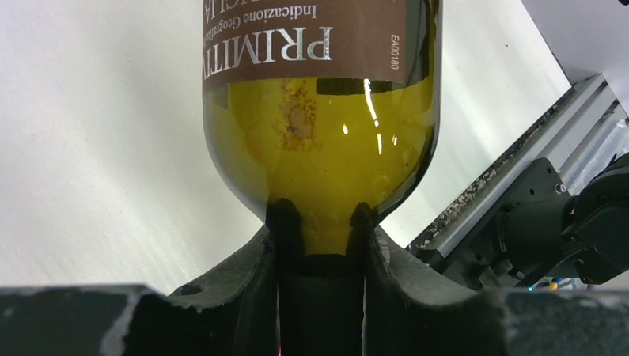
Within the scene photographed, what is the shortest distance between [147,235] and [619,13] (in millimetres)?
546

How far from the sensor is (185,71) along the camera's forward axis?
22.6cm

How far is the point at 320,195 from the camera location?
0.096 m

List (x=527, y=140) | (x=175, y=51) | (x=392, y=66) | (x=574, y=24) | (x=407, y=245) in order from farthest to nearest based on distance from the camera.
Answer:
(x=574, y=24), (x=527, y=140), (x=407, y=245), (x=175, y=51), (x=392, y=66)

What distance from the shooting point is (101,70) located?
20.6 cm

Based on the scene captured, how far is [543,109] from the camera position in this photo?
14.80 inches

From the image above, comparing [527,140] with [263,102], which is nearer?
[263,102]

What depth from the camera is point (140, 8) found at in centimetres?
22.3

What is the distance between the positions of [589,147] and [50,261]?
1.699 ft

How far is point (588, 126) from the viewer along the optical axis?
404 millimetres

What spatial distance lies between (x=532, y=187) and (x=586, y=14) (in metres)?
0.267

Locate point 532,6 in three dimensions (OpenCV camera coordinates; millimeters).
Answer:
(285, -224, 433)

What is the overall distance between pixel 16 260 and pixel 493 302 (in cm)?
21.7

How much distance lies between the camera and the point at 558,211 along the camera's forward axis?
24.5 centimetres

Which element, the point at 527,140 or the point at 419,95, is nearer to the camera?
the point at 419,95

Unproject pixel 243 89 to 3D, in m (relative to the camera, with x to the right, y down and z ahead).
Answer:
(-0.019, -0.024, 0.095)

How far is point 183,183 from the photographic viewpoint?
0.211 m

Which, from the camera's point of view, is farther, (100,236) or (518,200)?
(518,200)

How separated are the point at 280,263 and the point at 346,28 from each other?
71mm

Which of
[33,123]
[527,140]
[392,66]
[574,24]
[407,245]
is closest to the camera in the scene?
[392,66]

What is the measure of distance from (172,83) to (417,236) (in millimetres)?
211

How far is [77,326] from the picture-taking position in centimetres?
3.3

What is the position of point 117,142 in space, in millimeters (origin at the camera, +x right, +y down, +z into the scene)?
(-114, -20, 201)
